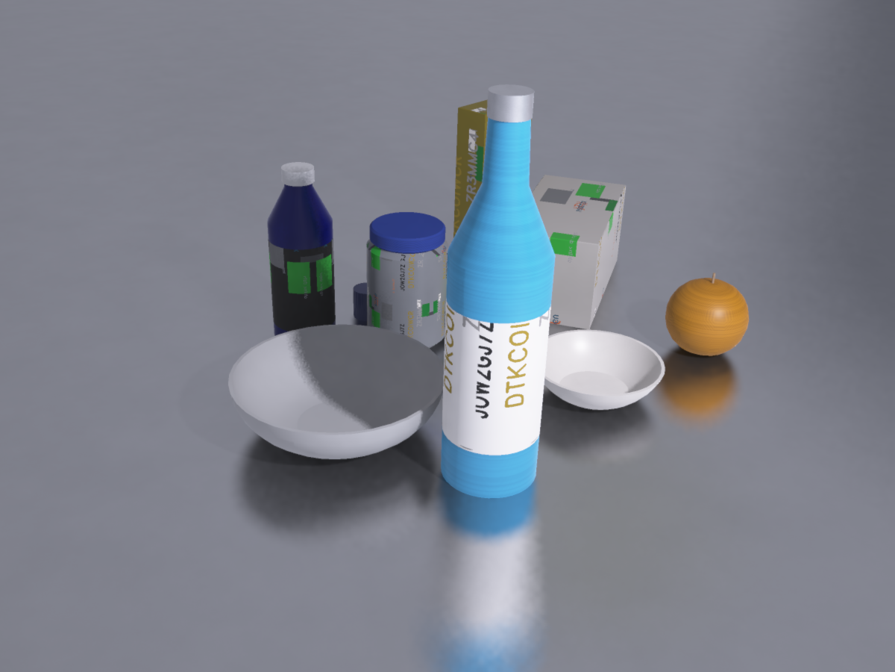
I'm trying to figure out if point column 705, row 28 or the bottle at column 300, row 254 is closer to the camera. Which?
the bottle at column 300, row 254
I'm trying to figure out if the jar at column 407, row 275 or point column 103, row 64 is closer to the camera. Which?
the jar at column 407, row 275
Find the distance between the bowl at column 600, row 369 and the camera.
about 901 millimeters
